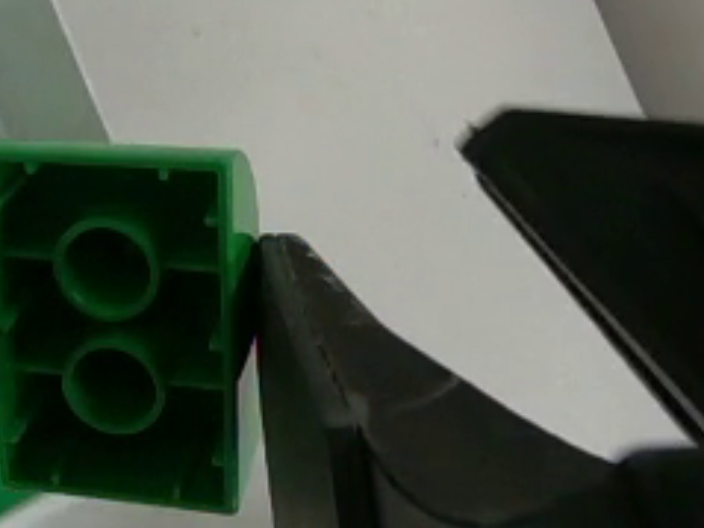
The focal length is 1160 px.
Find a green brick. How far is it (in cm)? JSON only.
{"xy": [116, 246], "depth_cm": 14.5}
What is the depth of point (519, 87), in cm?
51.7
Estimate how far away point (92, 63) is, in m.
0.363
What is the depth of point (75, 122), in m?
0.310
